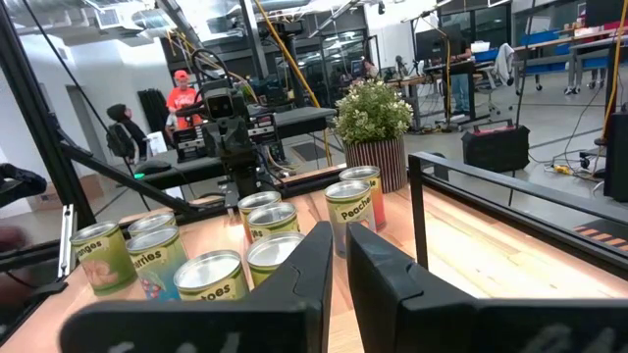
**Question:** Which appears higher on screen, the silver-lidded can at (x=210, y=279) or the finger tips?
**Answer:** the finger tips

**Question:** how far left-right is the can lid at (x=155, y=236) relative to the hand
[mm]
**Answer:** left 218

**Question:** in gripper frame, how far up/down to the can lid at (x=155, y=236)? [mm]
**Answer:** down 163

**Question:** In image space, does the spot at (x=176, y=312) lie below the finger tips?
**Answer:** yes

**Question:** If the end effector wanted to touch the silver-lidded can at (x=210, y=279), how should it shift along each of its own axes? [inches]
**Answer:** left 4.3, down 5.7, forward 6.2

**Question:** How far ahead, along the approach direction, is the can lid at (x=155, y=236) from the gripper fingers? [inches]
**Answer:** 10.6

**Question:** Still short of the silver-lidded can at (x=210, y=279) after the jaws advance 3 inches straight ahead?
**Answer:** yes

